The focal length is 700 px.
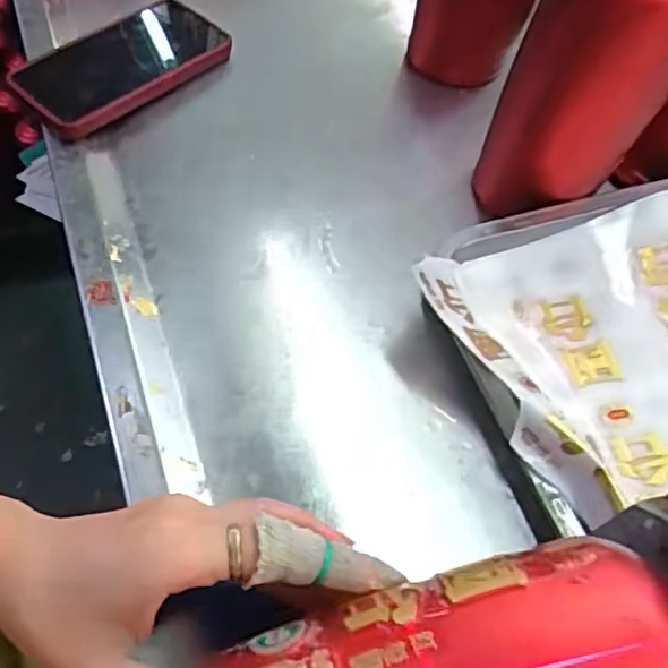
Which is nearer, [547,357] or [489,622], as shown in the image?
[489,622]

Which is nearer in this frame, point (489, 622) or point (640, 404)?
point (489, 622)

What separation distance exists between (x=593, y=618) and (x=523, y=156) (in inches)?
13.32

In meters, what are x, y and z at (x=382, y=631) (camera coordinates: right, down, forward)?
(0.014, 0.097, 0.224)

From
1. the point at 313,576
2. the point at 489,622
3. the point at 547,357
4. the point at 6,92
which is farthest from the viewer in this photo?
the point at 6,92

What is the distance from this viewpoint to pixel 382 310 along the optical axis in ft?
1.479

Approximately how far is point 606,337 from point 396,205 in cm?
15.6

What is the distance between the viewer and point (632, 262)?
1.590ft

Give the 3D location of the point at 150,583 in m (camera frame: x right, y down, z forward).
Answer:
(-0.067, 0.091, 0.238)

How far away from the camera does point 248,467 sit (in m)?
0.380

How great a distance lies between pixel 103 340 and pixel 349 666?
26.0 centimetres

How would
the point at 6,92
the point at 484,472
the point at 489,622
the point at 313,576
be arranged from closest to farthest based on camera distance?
the point at 489,622
the point at 313,576
the point at 484,472
the point at 6,92

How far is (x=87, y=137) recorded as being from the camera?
0.502 meters

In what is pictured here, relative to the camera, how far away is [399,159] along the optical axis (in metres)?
0.536

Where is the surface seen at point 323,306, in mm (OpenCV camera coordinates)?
(-11, -15, 452)

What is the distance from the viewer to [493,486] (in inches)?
15.61

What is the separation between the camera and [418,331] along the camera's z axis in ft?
1.456

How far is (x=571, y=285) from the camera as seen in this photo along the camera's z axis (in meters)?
0.475

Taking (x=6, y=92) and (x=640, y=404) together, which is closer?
(x=640, y=404)

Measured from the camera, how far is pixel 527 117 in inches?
19.07

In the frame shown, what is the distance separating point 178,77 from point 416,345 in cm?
28.3

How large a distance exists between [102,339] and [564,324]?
27.8cm

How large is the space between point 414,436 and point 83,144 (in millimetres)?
314
